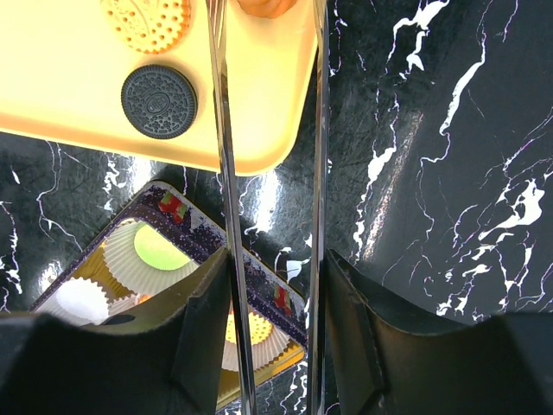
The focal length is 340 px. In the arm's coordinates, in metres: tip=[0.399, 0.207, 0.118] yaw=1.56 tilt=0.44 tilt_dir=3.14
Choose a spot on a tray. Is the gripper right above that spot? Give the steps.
Tray: pixel (259, 113)
Where the gripper would land: (277, 176)
Gap right in the picture ≈ -0.011 m
Gap up in the picture ≈ 0.046 m
Picture right, in the arm's axes = (cos(yaw), sin(yaw)) = (cos(1.56), sin(1.56)) = (0.011, 1.000)
Picture up, in the arm's axes = (-sin(yaw), cos(yaw)) = (-1.000, 0.011)
Move = gap right × picture right + gap up × picture up = -0.011 × (0.011, 1.000) + 0.046 × (-1.000, 0.011) = (-0.046, -0.010) m
Goal = tip + move = (0.399, 0.207) + (-0.046, -0.010) = (0.353, 0.197) m
Distance to move = √((-0.046)² + (-0.010)²) = 0.047 m
Lined up (within 0.02 m)? 0.047 ≥ 0.02, so no
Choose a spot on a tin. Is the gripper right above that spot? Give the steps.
Tin: pixel (207, 233)
Where the gripper would land: (277, 176)
Gap right in the picture ≈ -0.052 m
Gap up in the picture ≈ -0.036 m
Picture right, in the arm's axes = (cos(yaw), sin(yaw)) = (cos(1.56), sin(1.56)) = (0.011, 1.000)
Picture up, in the arm's axes = (-sin(yaw), cos(yaw)) = (-1.000, 0.011)
Move = gap right × picture right + gap up × picture up = -0.052 × (0.011, 1.000) + (-0.036) × (-1.000, 0.011) = (0.035, -0.052) m
Goal = tip + move = (0.399, 0.207) + (0.035, -0.052) = (0.434, 0.155) m
Distance to move = √(0.035² + (-0.052)²) = 0.063 m
Lined up (within 0.02 m)? 0.063 ≥ 0.02, so no
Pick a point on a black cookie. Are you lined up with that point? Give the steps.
Black cookie: pixel (158, 101)
Where the gripper would land: (277, 176)
Gap right in the picture ≈ -0.074 m
Gap up in the picture ≈ 0.055 m
Picture right, in the arm's axes = (cos(yaw), sin(yaw)) = (cos(1.56), sin(1.56)) = (0.011, 1.000)
Picture up, in the arm's axes = (-sin(yaw), cos(yaw)) = (-1.000, 0.011)
Move = gap right × picture right + gap up × picture up = -0.074 × (0.011, 1.000) + 0.055 × (-1.000, 0.011) = (-0.056, -0.073) m
Goal = tip + move = (0.399, 0.207) + (-0.056, -0.073) = (0.343, 0.134) m
Distance to move = √((-0.056)² + (-0.073)²) = 0.092 m
Lined up (within 0.02 m)? 0.092 ≥ 0.02, so no
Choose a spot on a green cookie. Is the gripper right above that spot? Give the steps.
Green cookie: pixel (160, 245)
Where the gripper would land: (277, 176)
Gap right in the picture ≈ -0.090 m
Gap up in the picture ≈ -0.050 m
Picture right, in the arm's axes = (cos(yaw), sin(yaw)) = (cos(1.56), sin(1.56)) = (0.011, 1.000)
Picture up, in the arm's axes = (-sin(yaw), cos(yaw)) = (-1.000, 0.011)
Move = gap right × picture right + gap up × picture up = -0.090 × (0.011, 1.000) + (-0.050) × (-1.000, 0.011) = (0.049, -0.091) m
Goal = tip + move = (0.399, 0.207) + (0.049, -0.091) = (0.448, 0.116) m
Distance to move = √(0.049² + (-0.091)²) = 0.103 m
Lined up (within 0.02 m)? 0.103 ≥ 0.02, so no
